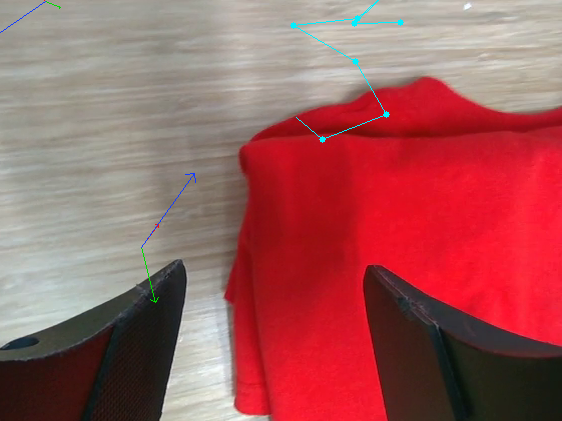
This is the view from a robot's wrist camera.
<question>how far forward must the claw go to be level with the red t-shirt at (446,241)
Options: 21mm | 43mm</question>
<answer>21mm</answer>
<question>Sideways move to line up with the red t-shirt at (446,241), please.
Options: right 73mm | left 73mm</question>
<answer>right 73mm</answer>
